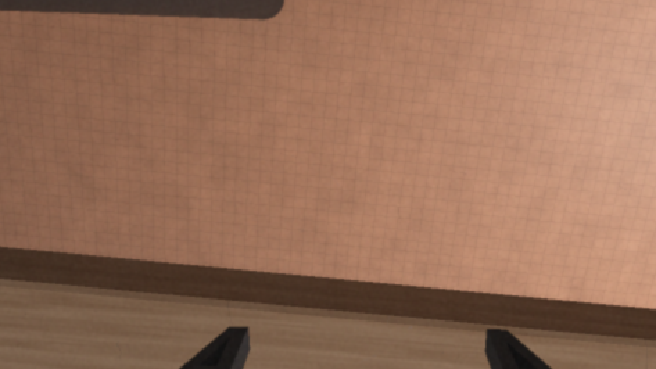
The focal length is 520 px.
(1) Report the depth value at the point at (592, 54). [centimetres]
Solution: 101.4 cm
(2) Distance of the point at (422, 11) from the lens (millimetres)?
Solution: 1017 mm
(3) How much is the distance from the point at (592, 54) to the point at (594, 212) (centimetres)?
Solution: 34.4 cm
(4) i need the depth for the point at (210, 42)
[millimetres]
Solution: 1070 mm
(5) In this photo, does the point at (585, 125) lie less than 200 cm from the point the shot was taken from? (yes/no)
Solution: yes
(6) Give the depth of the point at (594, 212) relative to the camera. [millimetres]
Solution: 1112 mm
